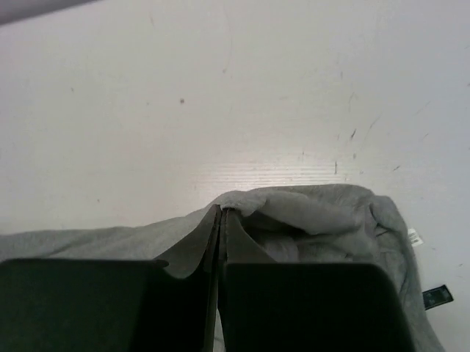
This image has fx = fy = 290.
Need depth of the small white tag at x=414, y=236 from the camera. (in mm) Use a full sentence.
Answer:
The small white tag at x=414, y=236 is at a depth of 297 mm.
Give an estimate of the distance between the small white tag at x=414, y=236 and the spot at x=231, y=245. (in mm) Use a full sentence.
Answer:
The actual distance between the small white tag at x=414, y=236 and the spot at x=231, y=245 is close to 281 mm.
Are the camera and the spot at x=231, y=245 more than 130 mm apart?
Answer:
no
